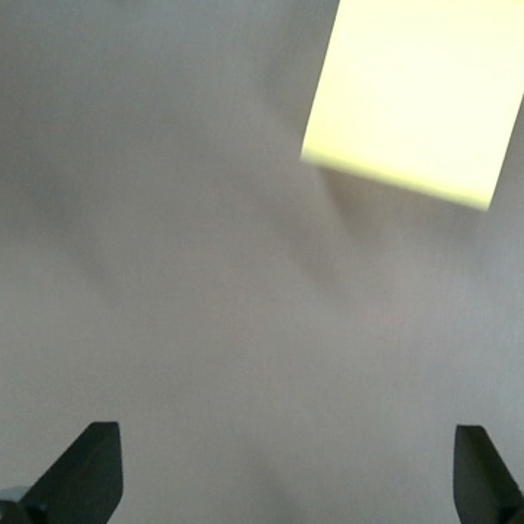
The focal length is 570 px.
planar gripper move to the yellow block at [432, 47]:
right by 4.3 cm; up by 12.0 cm
